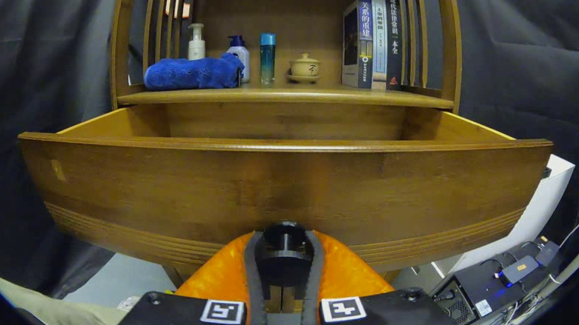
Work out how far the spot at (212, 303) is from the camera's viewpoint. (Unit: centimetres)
Approximately 6.8 centimetres.
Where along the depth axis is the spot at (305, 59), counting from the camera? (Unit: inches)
Approximately 21.9 inches.
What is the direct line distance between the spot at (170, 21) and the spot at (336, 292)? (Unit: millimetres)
Approximately 616 millimetres.
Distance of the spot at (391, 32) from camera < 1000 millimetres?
Yes.
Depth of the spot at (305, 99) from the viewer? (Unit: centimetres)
Approximately 31.7 centimetres.
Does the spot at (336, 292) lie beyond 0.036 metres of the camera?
Yes.
